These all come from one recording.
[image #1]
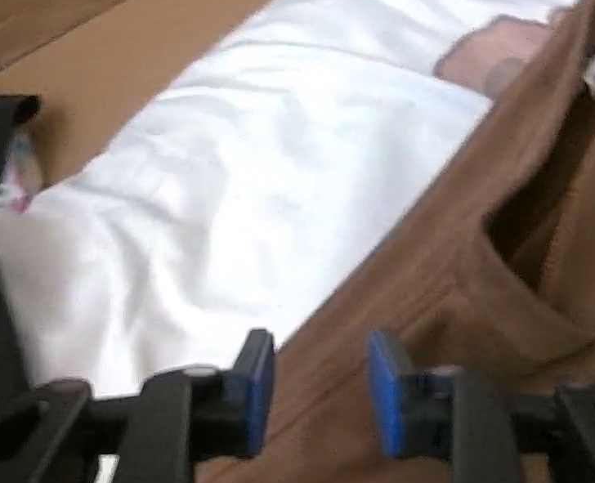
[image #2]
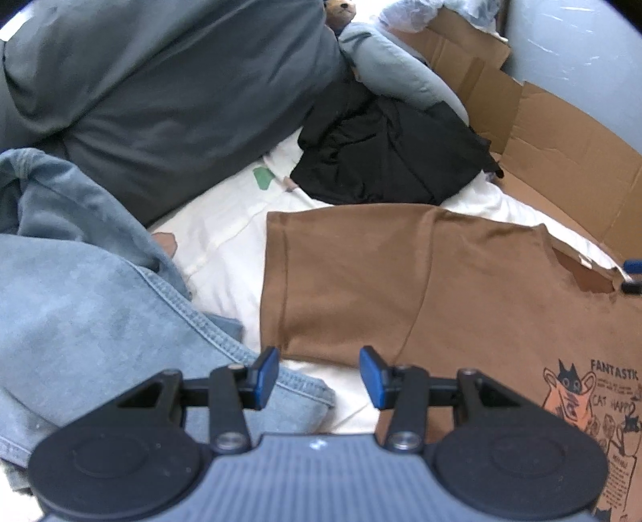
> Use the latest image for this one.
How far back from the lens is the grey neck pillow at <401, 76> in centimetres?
35.4
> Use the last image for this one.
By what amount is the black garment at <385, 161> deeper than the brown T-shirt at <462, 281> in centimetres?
6.9
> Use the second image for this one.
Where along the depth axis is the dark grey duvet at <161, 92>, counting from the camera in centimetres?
28.3
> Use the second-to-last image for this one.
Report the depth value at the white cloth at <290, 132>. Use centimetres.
27.3
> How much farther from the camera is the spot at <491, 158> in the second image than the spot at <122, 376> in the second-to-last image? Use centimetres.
24.0
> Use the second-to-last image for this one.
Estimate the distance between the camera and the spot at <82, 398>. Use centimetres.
9.1
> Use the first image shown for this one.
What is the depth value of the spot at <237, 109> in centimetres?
28.9
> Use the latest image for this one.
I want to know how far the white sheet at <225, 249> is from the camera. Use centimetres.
32.3
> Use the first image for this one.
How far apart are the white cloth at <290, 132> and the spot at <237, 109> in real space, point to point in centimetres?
3.4
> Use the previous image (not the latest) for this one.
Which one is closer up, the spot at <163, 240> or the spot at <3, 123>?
spot at <163, 240>
